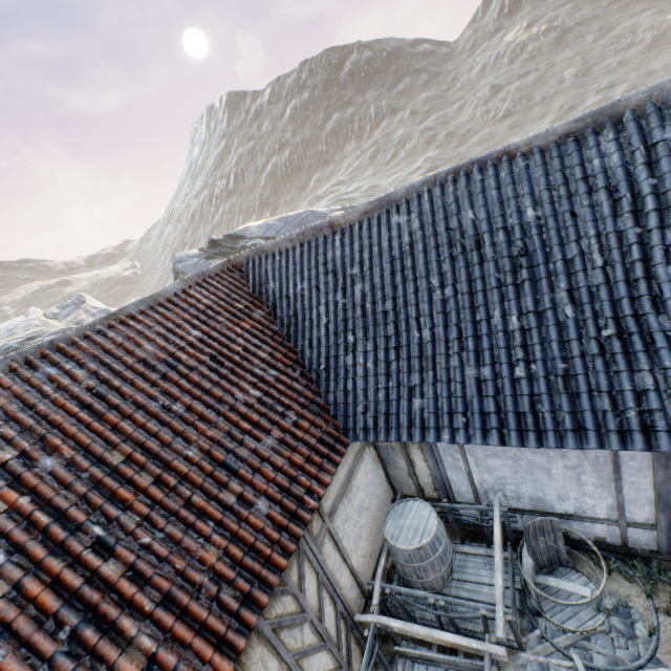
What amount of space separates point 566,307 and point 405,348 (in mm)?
2053

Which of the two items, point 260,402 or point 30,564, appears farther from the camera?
point 260,402

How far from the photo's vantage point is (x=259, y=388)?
5.37 m

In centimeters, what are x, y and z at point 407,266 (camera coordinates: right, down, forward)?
(113, -108, 527)

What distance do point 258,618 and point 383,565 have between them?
2.57 meters

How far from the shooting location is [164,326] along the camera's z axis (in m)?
5.64

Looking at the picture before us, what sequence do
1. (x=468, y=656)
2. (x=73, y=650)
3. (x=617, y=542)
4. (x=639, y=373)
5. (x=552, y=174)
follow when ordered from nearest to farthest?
(x=73, y=650)
(x=639, y=373)
(x=552, y=174)
(x=468, y=656)
(x=617, y=542)

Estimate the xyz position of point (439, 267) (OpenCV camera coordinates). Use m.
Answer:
(1.54, -1.00, 4.95)

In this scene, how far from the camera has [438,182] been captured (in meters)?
5.14

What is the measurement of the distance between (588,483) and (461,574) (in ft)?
8.27

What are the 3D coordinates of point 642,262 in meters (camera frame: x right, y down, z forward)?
(3.35, -0.80, 3.66)

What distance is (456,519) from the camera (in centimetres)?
638

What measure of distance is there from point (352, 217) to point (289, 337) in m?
2.48

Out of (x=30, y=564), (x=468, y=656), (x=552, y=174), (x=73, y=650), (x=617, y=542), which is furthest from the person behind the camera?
(x=617, y=542)

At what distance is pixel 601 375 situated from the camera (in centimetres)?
366

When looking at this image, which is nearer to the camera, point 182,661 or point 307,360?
point 182,661

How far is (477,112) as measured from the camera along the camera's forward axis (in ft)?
188

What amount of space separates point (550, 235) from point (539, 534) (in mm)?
4430

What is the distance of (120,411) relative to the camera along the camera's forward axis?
4.34 meters

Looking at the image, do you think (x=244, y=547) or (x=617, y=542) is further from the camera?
(x=617, y=542)

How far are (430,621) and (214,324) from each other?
597cm

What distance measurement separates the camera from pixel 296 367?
5.93 metres

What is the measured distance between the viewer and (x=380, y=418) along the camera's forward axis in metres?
5.04
